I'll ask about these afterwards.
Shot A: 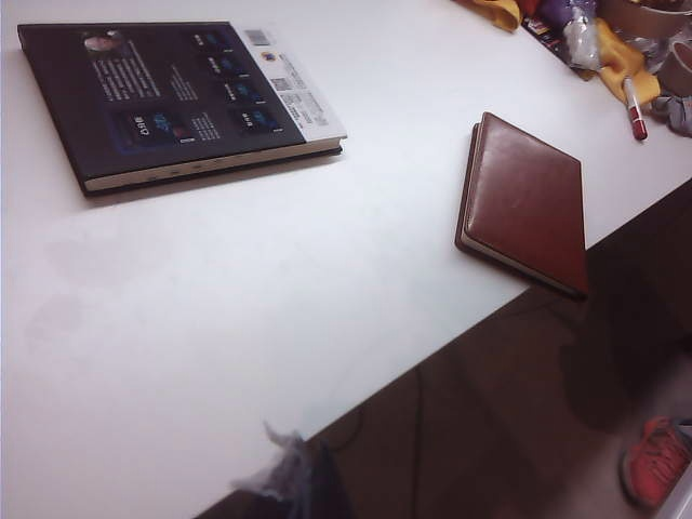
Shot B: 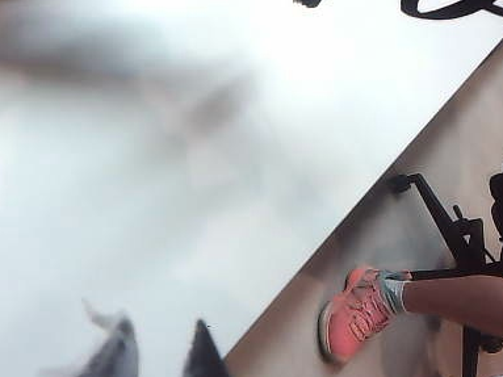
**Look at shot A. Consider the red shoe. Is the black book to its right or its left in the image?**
left

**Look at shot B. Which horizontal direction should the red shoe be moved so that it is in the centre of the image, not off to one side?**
left

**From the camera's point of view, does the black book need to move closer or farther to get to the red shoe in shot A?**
farther

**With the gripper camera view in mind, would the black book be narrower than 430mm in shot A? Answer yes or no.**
yes

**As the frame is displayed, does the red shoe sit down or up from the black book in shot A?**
down

